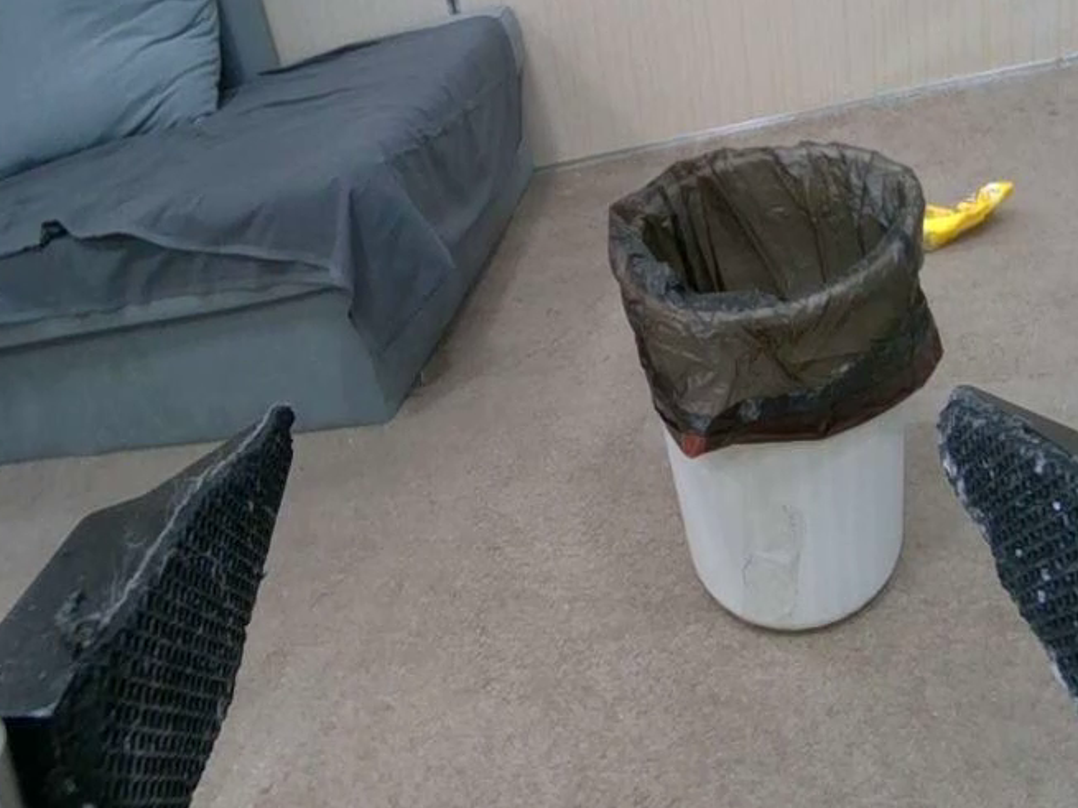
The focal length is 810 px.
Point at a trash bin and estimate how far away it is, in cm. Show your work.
Position in the image: (790, 514)
Edge pixels: (654, 403), (932, 369)
Size in the image = √((932 − 654)² + (403 − 369)²) = 280 px
Actual size ≈ 21.2 cm
Distance = focal length × actual size ÷ size in the image = 810 × 21.2 ÷ 280 = 61.3 cm
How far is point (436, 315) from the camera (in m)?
1.280
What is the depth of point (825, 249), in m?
0.736
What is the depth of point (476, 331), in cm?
127.8
